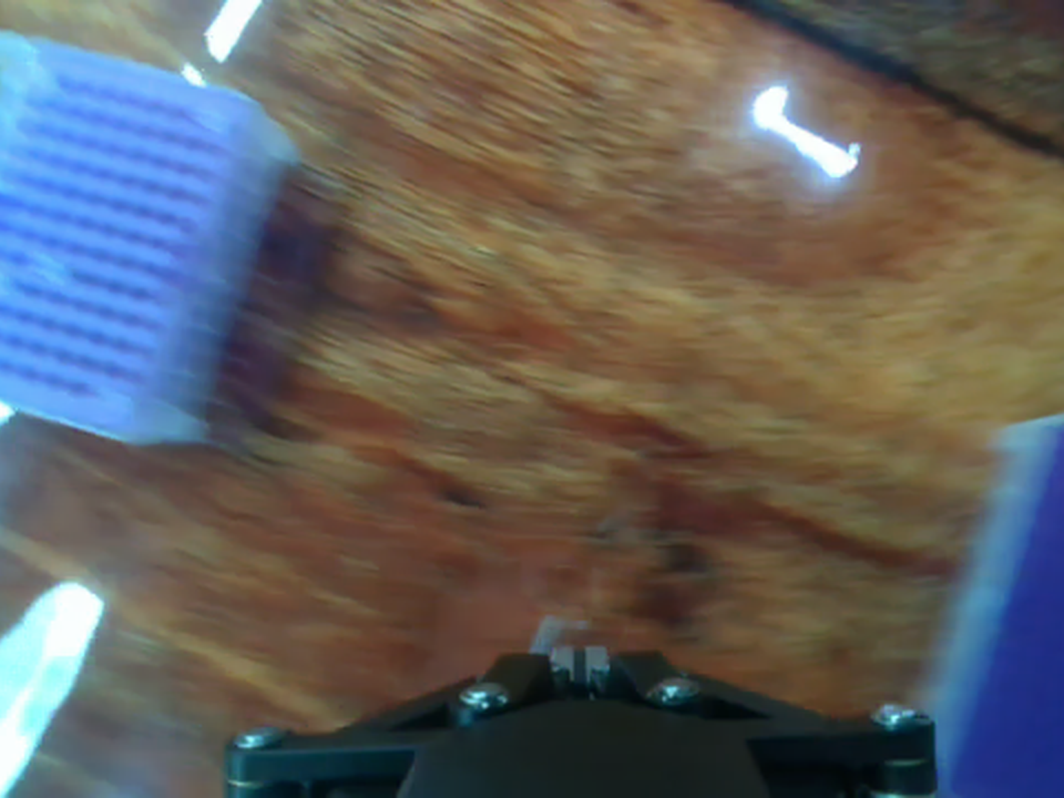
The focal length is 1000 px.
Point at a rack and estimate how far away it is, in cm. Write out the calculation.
Pixel: (87, 251)
Opposite edges: (0, 399), (98, 56)
Apparent size = sqrt((98 - 0)**2 + (399 - 56)**2) = 357 px
True size ~ 12.0 cm
Distance = focal length * true size / apparent size = 1000 * 12.0 / 357 = 33.6 cm
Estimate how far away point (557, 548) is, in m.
0.36
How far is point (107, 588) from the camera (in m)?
0.37
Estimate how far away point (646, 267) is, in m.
0.37
